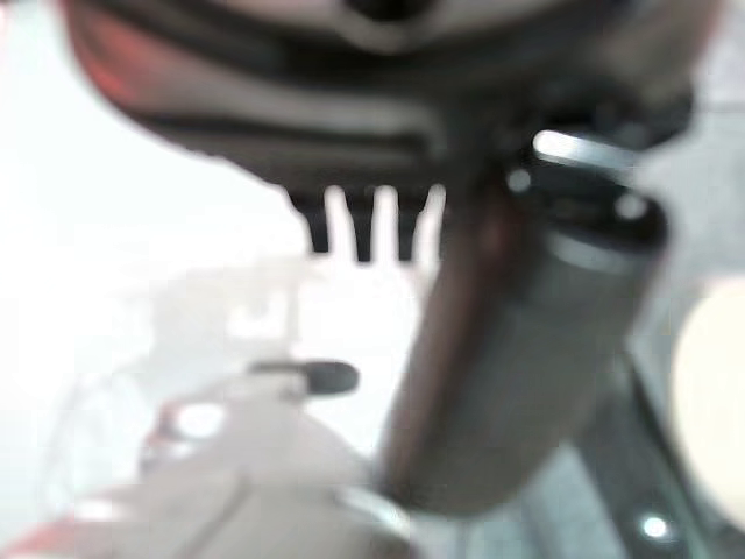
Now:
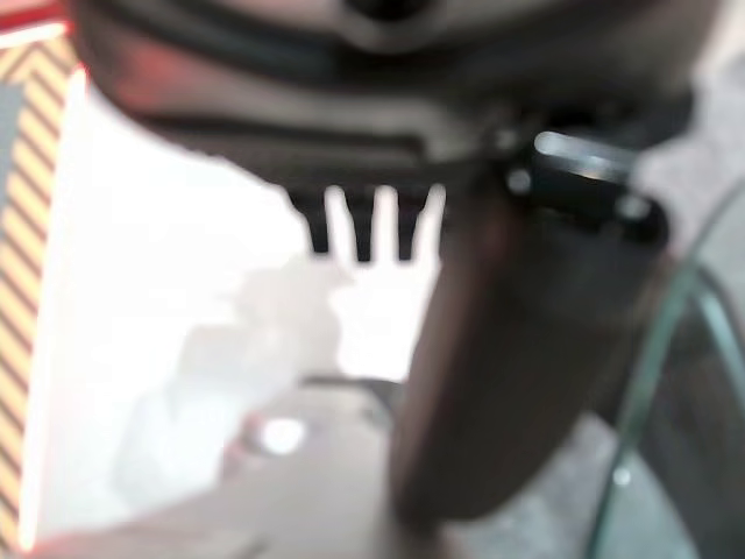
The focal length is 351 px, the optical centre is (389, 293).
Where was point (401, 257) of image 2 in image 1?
on the gripper
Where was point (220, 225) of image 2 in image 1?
[145, 211]
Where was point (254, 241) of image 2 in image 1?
[183, 228]
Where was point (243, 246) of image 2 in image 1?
[172, 233]
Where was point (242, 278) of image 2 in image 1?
[172, 266]
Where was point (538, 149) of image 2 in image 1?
on the gripper
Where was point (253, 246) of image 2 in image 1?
[182, 232]
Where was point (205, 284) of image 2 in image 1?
[131, 274]
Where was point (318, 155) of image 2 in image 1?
on the gripper
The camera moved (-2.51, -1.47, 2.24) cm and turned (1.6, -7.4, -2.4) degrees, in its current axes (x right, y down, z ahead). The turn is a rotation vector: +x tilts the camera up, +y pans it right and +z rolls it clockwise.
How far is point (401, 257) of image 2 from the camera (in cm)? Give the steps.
Match in image 1: it moves with the camera, so can't triangulate
Estimated depth ≈ 20.0 cm
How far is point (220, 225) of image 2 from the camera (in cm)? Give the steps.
Match in image 1: (145, 211)
Lens distortion: small
Corrected for the turn = (145, 211) rotated by (-1.6, 7.4, 2.4) degrees = (211, 219)
Disparity in x = 211 - 220 = -9 px, too small to triangulate
Estimated depth ≈ 54.8 cm
